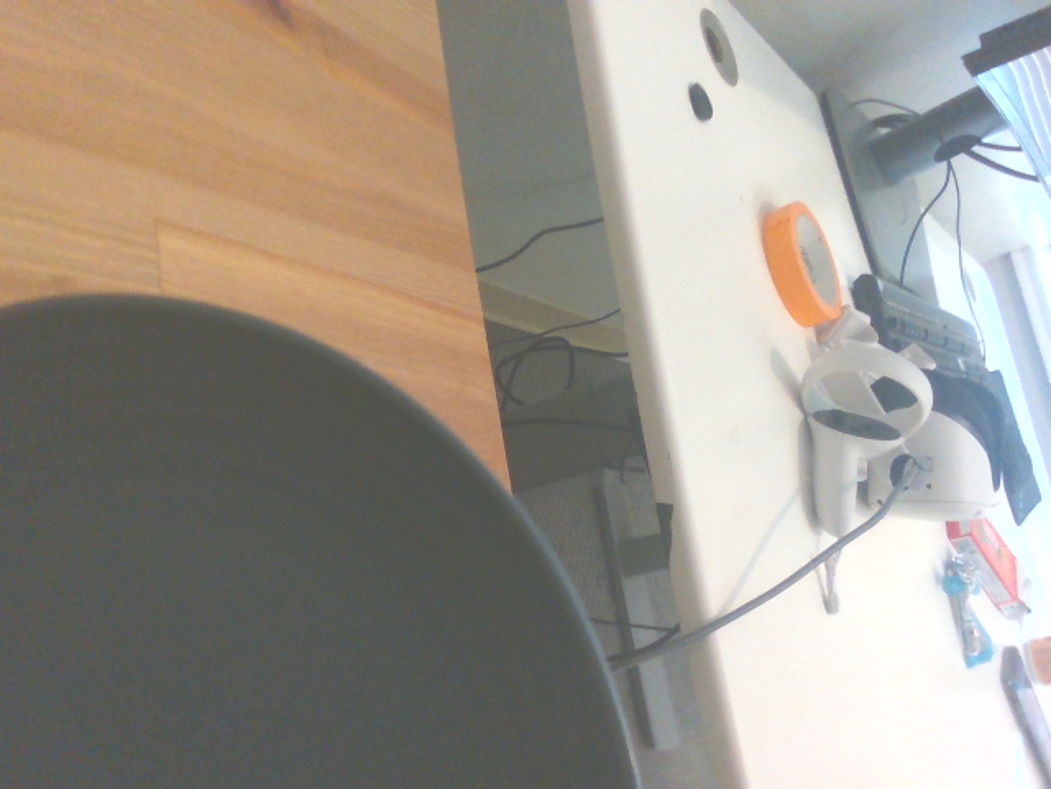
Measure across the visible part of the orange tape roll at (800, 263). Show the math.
Physical size ≈ 10.4 cm
Edges: (782, 207), (821, 324)
Apparent size = √((821 - 782)² + (324 - 207)²) = 123 px
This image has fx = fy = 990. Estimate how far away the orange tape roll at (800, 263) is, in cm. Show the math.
Depth = focal length × physical size / apparent size = 990 × 10.4 / 123 = 83.7 cm
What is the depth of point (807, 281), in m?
0.82
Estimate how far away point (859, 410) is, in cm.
80.9
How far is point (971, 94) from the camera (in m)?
1.17
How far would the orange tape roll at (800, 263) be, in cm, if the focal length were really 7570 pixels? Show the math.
Depth = focal length × physical size / apparent size = 7570 × 10.4 / 123 = 640.1 cm
